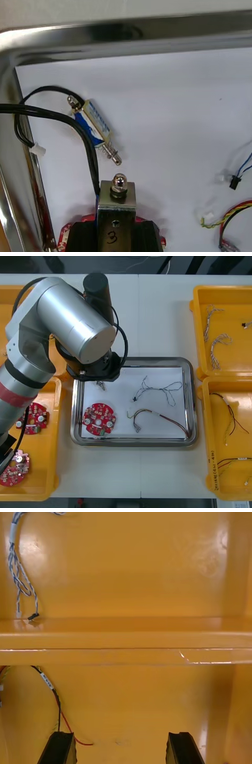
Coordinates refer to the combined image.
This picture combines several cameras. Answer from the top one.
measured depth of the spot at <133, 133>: 18.3 centimetres
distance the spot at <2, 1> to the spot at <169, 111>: 13.0 centimetres
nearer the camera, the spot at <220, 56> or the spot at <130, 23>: the spot at <130, 23>
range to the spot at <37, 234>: 20.1 centimetres
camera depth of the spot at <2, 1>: 14.1 centimetres
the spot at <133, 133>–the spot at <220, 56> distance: 8.1 centimetres
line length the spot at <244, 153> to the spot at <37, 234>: 18.1 centimetres
